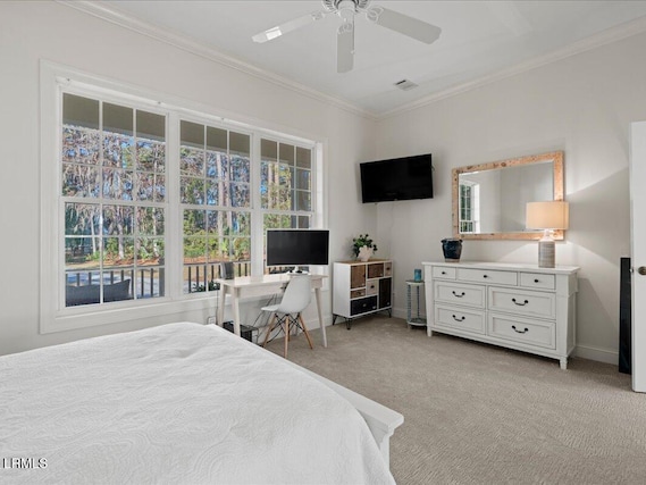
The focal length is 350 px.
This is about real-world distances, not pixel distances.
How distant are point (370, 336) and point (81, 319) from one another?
9.40 feet

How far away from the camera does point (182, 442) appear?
87 centimetres

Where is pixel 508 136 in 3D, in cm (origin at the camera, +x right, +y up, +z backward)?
(208, 119, -395)

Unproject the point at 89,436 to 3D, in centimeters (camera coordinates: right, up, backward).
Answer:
(-60, -50, -89)

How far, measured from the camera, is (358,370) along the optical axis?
3.09 meters

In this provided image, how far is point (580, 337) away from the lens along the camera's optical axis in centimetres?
344

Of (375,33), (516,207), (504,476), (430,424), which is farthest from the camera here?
(516,207)

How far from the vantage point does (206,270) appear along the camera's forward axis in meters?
3.61

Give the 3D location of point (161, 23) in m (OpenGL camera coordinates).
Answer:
(-1.40, 1.90, -3.02)

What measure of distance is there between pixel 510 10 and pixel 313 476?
3543mm

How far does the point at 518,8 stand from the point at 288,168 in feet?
8.89

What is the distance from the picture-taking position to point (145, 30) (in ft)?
9.90

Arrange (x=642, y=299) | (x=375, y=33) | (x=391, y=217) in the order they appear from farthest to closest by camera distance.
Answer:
1. (x=391, y=217)
2. (x=375, y=33)
3. (x=642, y=299)

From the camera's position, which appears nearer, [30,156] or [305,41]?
[30,156]

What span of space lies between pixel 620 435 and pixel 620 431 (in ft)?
0.19

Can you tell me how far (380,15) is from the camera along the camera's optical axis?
2.07 metres

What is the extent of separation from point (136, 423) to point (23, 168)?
2.47 metres

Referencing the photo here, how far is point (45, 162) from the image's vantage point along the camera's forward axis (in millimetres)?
2590

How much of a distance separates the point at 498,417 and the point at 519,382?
0.70m

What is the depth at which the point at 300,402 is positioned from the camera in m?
1.08

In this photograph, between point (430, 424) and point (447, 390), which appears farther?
point (447, 390)

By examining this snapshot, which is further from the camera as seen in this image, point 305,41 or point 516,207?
point 516,207

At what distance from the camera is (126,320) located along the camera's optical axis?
9.79 feet
